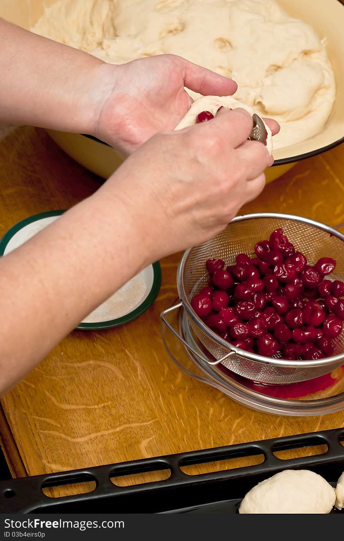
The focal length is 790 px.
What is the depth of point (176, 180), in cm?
45.0
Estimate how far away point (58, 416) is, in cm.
55.8
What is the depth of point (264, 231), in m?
0.66
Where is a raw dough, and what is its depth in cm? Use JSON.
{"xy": [214, 109], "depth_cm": 55.7}
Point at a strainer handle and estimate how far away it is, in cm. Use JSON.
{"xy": [186, 343], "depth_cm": 58.6}
